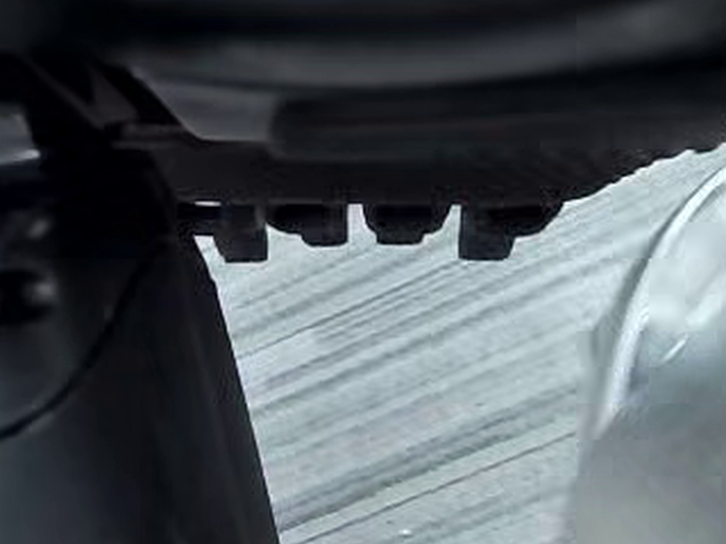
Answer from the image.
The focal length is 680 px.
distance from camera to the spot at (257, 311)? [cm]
67 cm
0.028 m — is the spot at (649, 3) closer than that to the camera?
no
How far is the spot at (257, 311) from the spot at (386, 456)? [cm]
19 cm
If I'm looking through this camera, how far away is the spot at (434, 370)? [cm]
61 cm
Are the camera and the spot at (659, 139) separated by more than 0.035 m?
yes
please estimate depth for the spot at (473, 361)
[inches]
24 in
